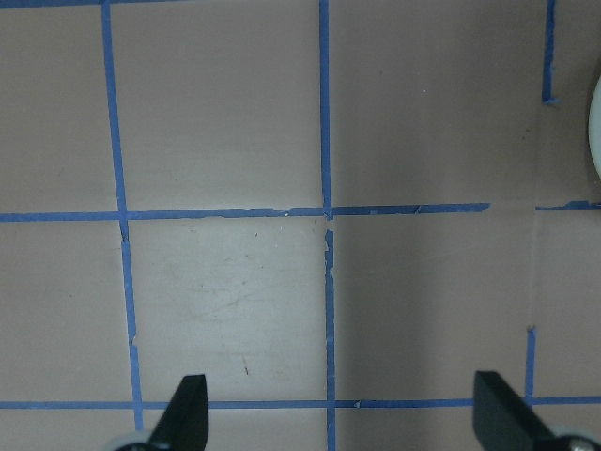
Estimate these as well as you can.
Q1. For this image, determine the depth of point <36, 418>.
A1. Approx. 0.549 metres.

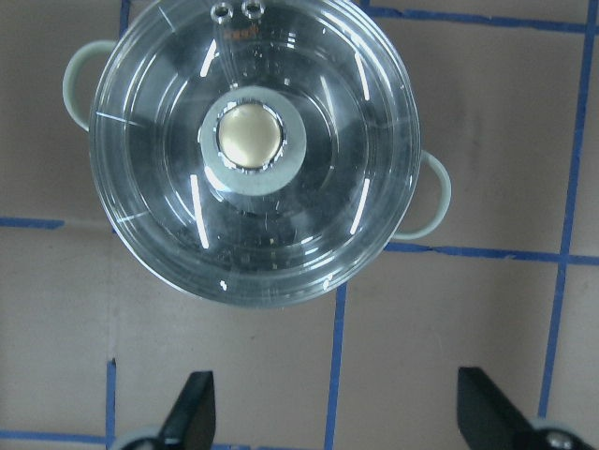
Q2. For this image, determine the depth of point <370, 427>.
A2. Approx. 0.490 metres.

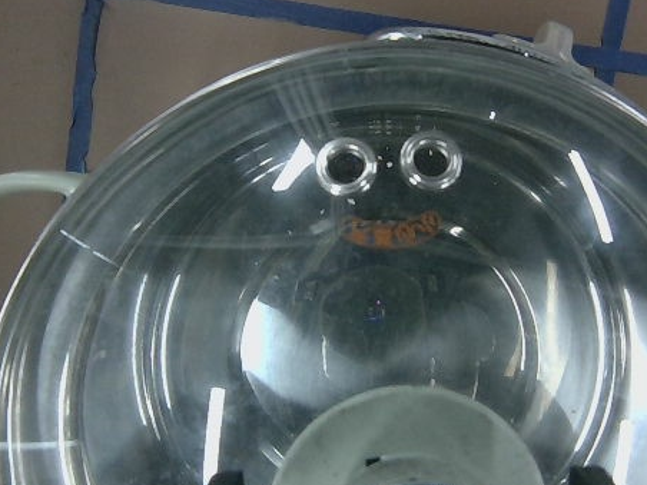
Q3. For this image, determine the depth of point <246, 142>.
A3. Approx. 0.190 metres.

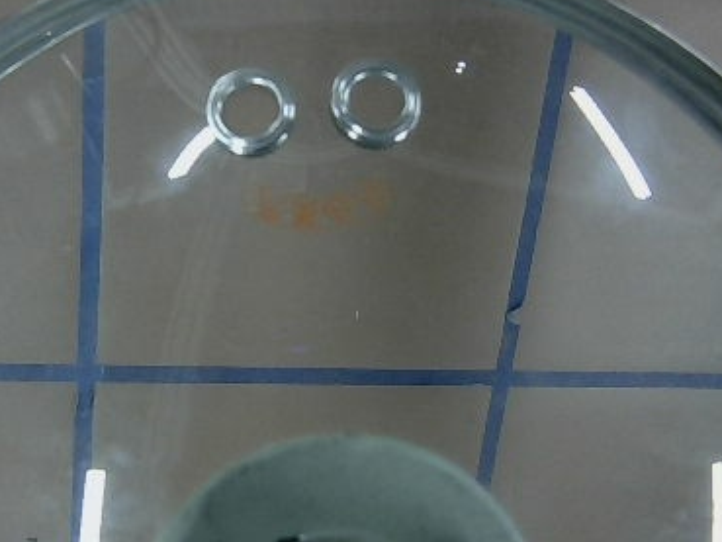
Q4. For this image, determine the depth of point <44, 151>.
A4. Approx. 0.360 metres.

